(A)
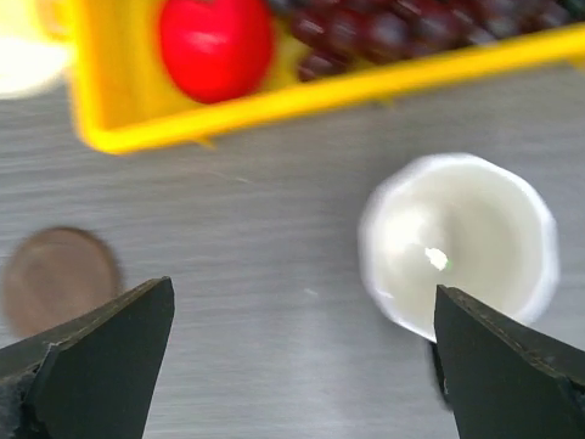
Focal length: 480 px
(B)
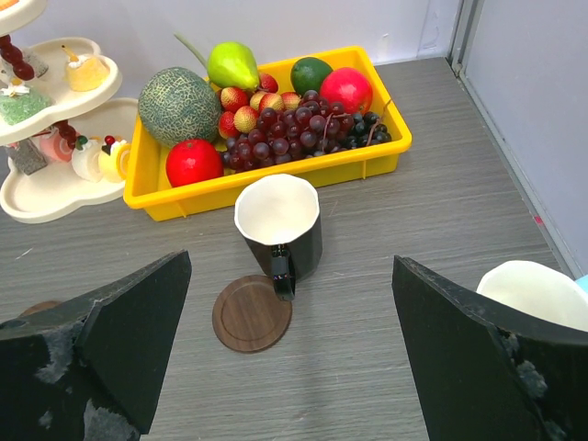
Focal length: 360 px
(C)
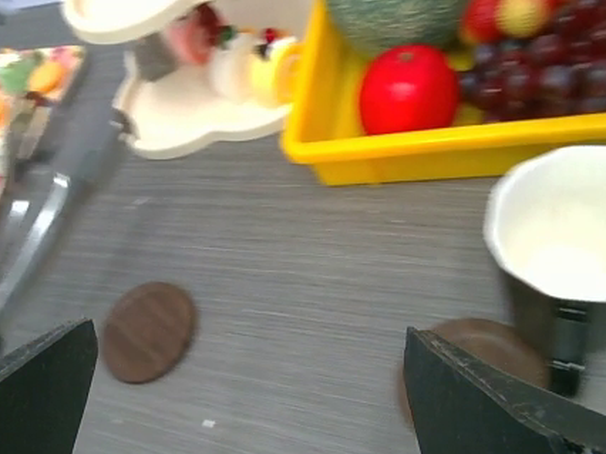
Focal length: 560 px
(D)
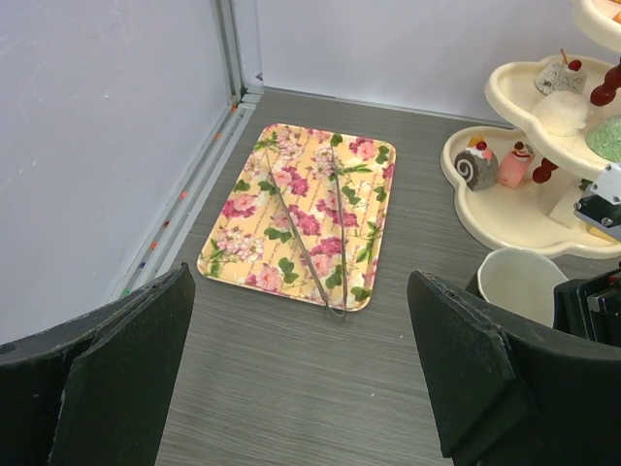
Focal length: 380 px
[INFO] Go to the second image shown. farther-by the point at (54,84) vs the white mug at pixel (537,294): 8 in
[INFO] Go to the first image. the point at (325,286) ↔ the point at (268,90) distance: 6 in
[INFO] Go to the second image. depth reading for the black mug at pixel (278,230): 14 in
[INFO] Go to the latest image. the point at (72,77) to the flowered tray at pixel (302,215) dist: 12 in
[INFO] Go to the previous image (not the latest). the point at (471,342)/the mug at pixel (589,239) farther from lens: the point at (471,342)
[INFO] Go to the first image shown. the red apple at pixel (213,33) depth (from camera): 11 in
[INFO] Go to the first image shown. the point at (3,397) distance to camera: 3 in
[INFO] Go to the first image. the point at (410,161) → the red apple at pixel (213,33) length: 6 in
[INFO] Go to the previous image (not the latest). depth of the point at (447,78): 16 in
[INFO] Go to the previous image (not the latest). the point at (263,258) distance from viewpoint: 18 in
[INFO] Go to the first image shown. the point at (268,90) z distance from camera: 13 in
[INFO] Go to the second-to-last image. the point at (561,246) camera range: 11 in
